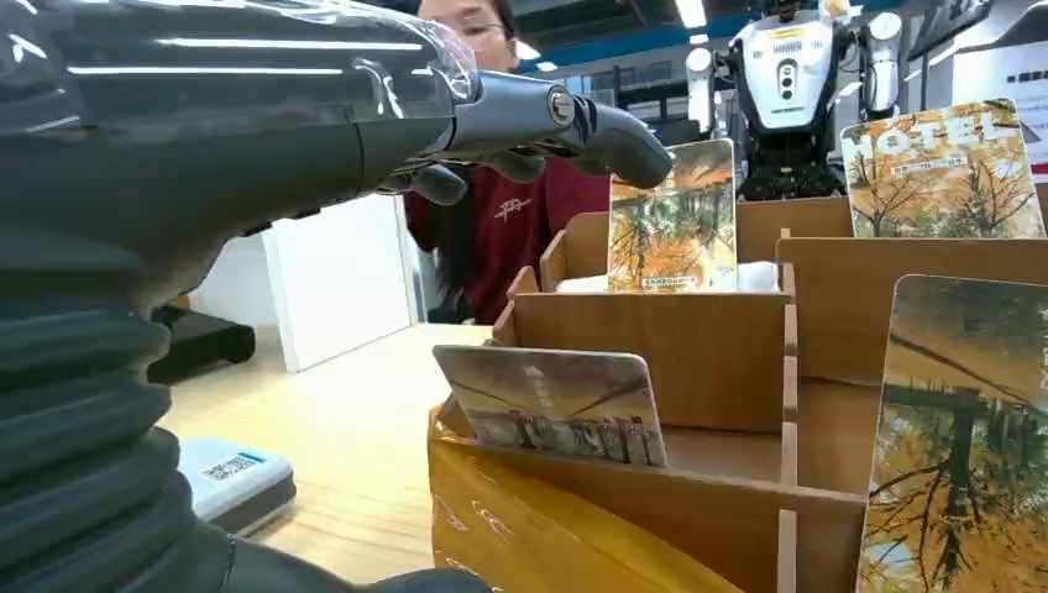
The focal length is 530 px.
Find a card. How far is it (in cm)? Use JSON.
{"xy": [671, 241], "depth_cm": 21.3}
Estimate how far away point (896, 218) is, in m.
0.177
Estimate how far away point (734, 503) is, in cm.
11.1
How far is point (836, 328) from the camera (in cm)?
17.8
